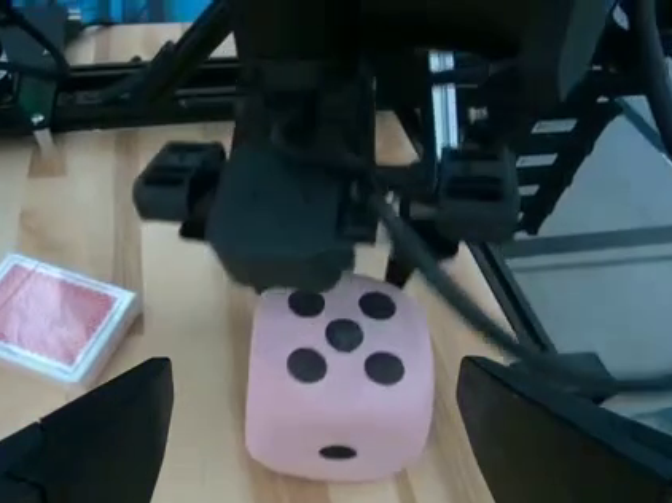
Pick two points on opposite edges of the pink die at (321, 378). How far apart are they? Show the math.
True span ≈ 7.8 cm
Edge pixels: (249, 378), (433, 378)
Span in the image = 433 − 249 = 184 px
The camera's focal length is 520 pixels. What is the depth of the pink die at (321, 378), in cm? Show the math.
Depth = focal length × true span / span in the image = 520 × 7.8 / 184 = 22.0 cm
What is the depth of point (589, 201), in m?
1.672
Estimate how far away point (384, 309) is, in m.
0.236
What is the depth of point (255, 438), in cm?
24.0
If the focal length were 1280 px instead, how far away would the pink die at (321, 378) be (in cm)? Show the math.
Depth = focal length × true span / span in the image = 1280 × 7.8 / 184 = 54.3 cm
